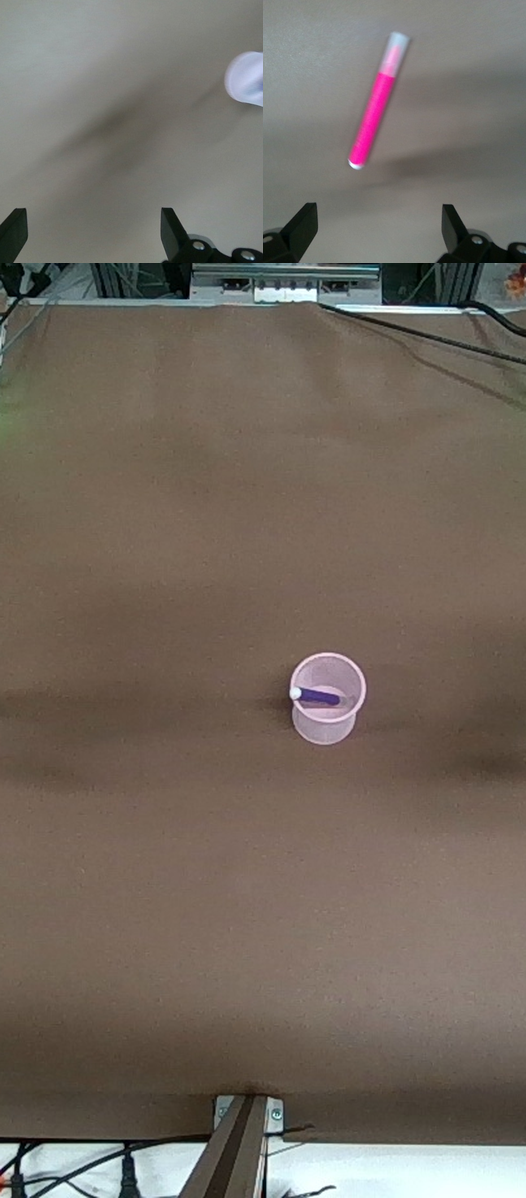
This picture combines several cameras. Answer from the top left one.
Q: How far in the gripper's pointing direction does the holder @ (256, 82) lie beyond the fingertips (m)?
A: That'd be 0.164 meters.
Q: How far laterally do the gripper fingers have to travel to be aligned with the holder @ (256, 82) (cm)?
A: Best guess: 21.9 centimeters right.
